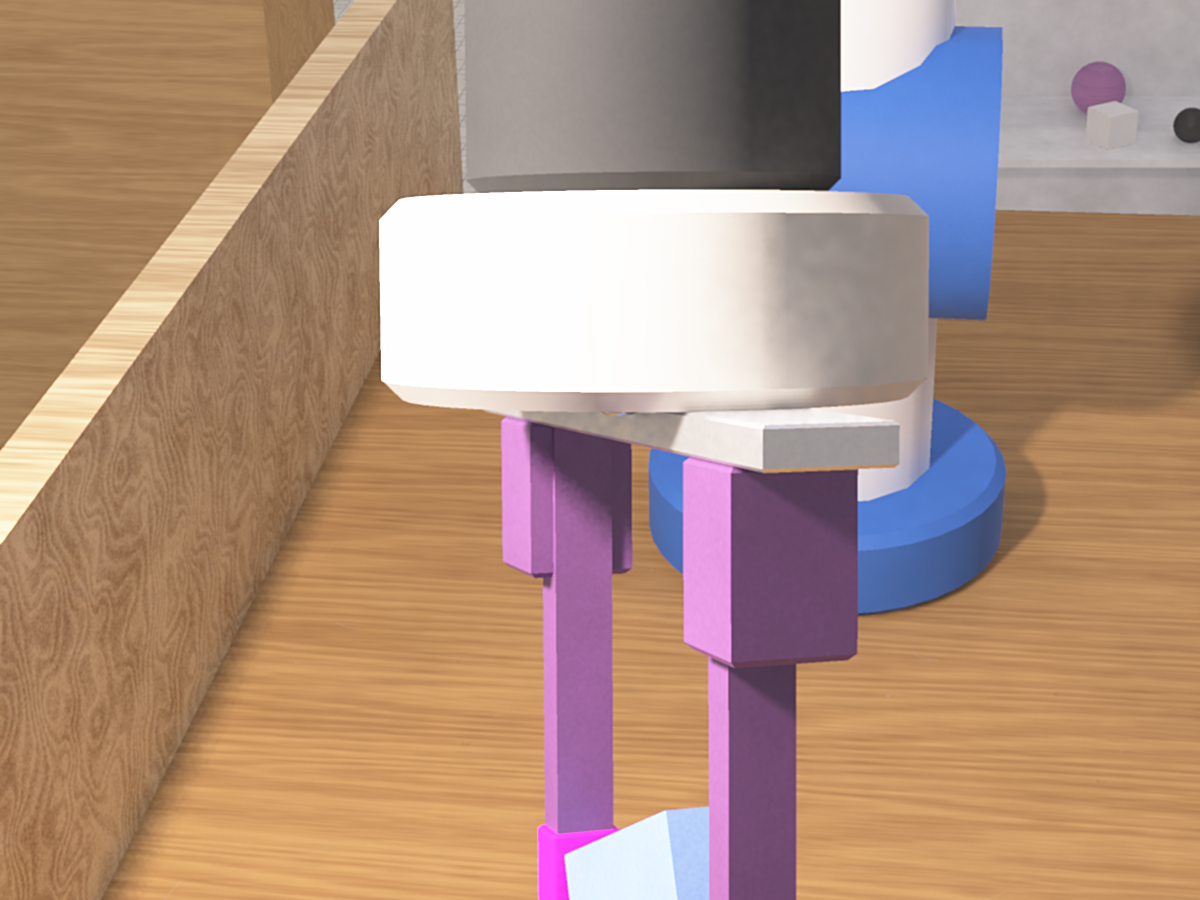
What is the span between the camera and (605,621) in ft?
1.24

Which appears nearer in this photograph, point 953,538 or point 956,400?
point 953,538

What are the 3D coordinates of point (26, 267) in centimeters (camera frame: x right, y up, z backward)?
(-52.5, 16.7, -201.7)

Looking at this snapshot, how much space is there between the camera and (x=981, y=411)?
97.2 centimetres

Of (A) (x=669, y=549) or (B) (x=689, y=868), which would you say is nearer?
(B) (x=689, y=868)

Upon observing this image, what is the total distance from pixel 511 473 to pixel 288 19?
1633mm

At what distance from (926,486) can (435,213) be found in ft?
1.82

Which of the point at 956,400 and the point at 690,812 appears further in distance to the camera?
the point at 956,400

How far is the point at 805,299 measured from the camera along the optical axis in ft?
0.99

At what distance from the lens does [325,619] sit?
832mm

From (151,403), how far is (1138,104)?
2250mm

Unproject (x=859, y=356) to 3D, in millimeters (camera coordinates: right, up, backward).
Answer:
(36, 13, -308)

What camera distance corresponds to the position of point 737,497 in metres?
0.29

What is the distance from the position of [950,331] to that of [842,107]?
302 mm

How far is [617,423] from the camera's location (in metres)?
0.33

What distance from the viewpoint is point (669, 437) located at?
0.31 metres

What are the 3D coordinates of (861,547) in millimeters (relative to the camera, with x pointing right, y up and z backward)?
(96, -36, -809)

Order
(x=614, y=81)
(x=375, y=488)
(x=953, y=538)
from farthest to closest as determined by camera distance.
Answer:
(x=375, y=488) > (x=953, y=538) > (x=614, y=81)

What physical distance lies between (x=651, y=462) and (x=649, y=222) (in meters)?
0.57

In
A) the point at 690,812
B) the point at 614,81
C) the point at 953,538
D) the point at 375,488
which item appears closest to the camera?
the point at 614,81

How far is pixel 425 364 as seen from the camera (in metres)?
0.31

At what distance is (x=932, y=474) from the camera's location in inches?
33.46

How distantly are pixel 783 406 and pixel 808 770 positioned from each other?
1.492 feet
